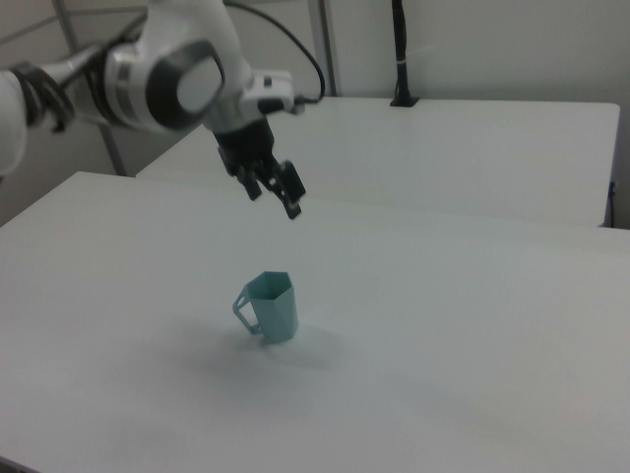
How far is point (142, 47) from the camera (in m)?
0.643
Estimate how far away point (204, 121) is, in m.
0.769
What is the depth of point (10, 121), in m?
0.490
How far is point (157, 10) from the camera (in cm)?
65.2
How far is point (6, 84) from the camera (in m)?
0.498
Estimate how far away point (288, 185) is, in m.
0.809
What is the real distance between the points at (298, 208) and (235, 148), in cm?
13.3
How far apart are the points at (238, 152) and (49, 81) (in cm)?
24.4
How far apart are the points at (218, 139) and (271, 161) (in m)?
0.077
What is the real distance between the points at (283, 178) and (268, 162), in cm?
3.7
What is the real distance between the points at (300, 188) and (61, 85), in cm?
32.4
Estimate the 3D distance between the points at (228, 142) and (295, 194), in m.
0.116
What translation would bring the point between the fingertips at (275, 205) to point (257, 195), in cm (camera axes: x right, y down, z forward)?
-2.9, -1.7, 2.7
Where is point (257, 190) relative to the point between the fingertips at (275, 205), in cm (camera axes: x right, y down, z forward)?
-2.9, -2.4, 2.3
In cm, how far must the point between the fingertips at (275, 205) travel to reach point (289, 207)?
5.6
